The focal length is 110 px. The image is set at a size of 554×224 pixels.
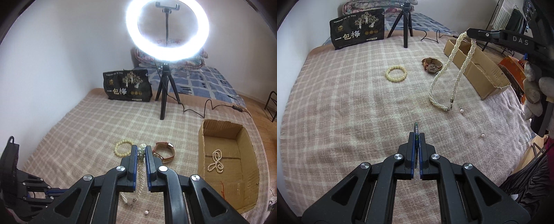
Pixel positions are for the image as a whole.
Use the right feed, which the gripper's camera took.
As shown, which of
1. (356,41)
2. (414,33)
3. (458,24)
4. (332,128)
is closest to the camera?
(332,128)

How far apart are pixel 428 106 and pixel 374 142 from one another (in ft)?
0.449

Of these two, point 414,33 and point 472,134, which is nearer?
point 472,134

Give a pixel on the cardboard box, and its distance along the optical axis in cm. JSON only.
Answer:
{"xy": [476, 69], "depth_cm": 25.9}

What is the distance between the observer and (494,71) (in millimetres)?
336

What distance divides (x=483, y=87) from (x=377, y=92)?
28.4 cm

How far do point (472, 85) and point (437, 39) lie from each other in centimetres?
33.2

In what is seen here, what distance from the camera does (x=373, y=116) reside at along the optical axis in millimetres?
200

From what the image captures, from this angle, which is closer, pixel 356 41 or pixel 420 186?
pixel 420 186

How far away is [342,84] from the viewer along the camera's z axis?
0.739ft

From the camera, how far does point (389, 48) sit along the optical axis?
34.1cm

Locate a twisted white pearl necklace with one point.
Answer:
[451,69]

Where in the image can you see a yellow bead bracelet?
(396, 73)

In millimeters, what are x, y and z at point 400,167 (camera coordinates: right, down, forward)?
(-11, 41, 67)

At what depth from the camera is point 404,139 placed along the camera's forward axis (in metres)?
0.189

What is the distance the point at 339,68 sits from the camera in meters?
0.252

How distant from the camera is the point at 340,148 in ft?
0.504

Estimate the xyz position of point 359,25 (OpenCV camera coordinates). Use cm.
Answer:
(-22.8, -33.5, 28.4)

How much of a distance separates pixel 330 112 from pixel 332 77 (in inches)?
4.73

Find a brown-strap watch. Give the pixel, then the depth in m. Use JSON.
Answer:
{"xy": [432, 65], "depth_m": 0.282}

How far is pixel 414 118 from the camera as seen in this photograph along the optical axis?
213 mm
